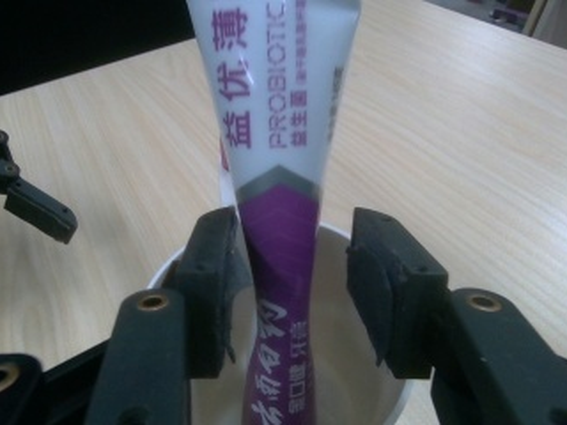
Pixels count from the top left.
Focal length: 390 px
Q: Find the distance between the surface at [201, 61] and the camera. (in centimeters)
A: 41.7 cm
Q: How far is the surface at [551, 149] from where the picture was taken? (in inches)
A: 11.9 in
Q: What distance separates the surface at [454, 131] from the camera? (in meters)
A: 0.320 m
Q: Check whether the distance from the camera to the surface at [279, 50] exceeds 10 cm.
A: no
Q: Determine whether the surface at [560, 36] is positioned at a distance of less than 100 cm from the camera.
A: no
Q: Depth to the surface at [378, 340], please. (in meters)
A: 0.080 m
